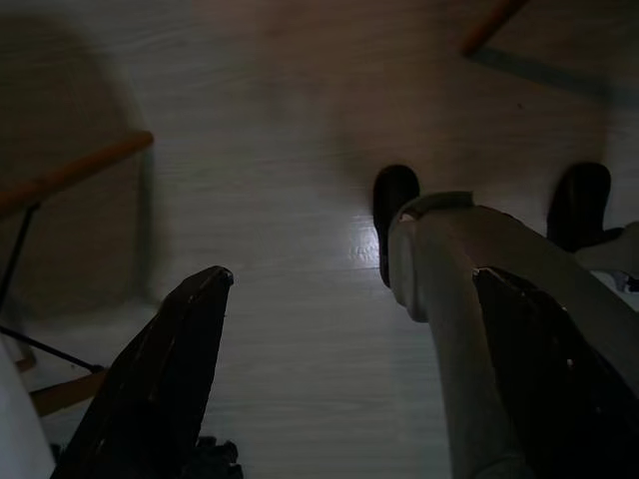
Work out how far the spot at x=213, y=227 is from the camera's viewpoint. Use centimeters.
65.7

What's the range from the camera to the spot at x=221, y=254? Use centimeters.
66.9

How far is the spot at x=374, y=280 from where the picture was taken? Use centimeters.
65.0

Kindly provide the distance between the spot at x=264, y=233 and the spot at x=221, y=254. Use centimeters.
8.4

